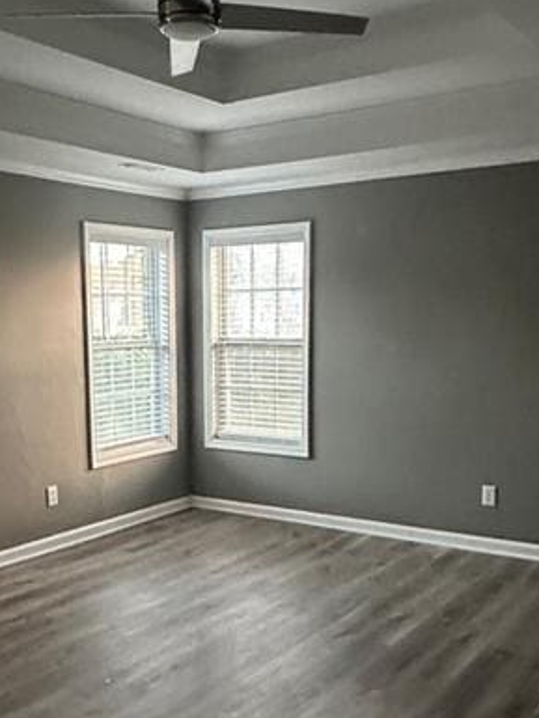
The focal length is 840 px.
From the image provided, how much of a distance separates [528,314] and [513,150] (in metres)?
0.96

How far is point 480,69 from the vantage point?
3961 millimetres

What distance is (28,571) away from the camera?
16.0 feet

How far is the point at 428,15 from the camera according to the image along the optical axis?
3.73 m

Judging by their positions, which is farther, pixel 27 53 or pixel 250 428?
pixel 250 428

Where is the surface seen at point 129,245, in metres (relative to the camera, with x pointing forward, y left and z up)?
(5.95, 0.99, 0.79)

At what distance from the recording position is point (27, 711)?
3.10m

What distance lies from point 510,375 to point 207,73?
2.53m

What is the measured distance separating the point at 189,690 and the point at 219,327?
3471 millimetres

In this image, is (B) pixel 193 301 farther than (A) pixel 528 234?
Yes

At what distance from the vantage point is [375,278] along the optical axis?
18.7ft

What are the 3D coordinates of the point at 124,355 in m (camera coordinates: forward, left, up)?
(5.94, 1.04, 0.02)

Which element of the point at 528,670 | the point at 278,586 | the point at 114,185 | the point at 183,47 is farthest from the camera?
the point at 114,185

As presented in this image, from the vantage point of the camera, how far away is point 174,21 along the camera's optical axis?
107 inches

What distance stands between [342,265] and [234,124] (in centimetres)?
129

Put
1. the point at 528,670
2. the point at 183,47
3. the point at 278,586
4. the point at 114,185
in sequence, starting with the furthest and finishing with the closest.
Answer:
the point at 114,185 > the point at 278,586 > the point at 528,670 > the point at 183,47

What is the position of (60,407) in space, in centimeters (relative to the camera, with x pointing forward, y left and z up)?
(539, 137, -32)

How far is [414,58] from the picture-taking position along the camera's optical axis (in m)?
3.83

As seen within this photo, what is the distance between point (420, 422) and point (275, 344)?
124 centimetres

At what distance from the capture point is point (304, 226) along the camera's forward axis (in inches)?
234

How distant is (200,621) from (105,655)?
1.92 ft

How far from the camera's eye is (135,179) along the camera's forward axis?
5648 mm
